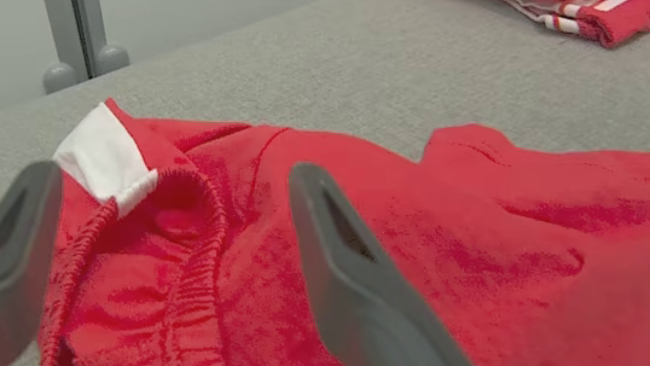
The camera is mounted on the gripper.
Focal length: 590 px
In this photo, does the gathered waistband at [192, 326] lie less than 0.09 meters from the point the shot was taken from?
No
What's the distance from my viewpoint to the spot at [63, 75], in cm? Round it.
Seen from the camera, the spot at [63, 75] lies at a depth of 64 centimeters.
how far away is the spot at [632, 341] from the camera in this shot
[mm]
Looking through the camera, the spot at [632, 341] is about 208 millimeters away.
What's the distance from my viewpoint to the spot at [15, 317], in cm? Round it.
The range from the camera to the spot at [15, 317] is 7 centimeters.
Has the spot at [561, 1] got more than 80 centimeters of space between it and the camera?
No
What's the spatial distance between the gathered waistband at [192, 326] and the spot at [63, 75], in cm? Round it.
The gathered waistband at [192, 326] and the spot at [63, 75] sit about 56 centimeters from each other.
